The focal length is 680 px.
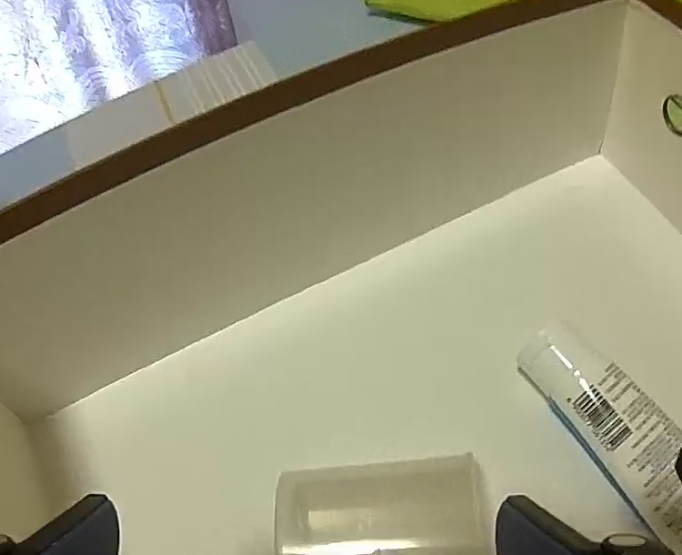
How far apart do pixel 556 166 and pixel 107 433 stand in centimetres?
26.3

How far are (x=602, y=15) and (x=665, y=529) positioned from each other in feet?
0.730

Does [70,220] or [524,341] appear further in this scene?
[524,341]

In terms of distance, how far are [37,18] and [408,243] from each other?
1.091 m

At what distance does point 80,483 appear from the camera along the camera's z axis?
272 mm

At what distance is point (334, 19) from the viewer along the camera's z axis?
0.484 m

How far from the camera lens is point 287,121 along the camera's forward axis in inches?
9.70

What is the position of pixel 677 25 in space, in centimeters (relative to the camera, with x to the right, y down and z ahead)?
(15.0, -11.5, 26.1)

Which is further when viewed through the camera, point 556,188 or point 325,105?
point 556,188

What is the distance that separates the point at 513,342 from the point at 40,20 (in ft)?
3.816

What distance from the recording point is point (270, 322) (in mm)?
314

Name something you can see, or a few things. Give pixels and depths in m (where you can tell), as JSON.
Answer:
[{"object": "white tube", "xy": [614, 423], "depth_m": 0.243}, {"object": "brown-rimmed cardboard box", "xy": [241, 268], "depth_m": 0.291}, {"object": "clear plastic cup", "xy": [379, 529]}]

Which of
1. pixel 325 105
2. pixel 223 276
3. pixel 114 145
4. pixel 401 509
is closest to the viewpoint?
pixel 401 509

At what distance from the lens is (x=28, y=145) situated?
43.0 centimetres

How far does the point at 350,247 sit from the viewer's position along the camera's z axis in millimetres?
315

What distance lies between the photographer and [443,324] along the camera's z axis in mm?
305

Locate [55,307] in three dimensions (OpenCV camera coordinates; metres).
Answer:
(-0.113, 0.010, 0.252)

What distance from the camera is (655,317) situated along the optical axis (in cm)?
29.6
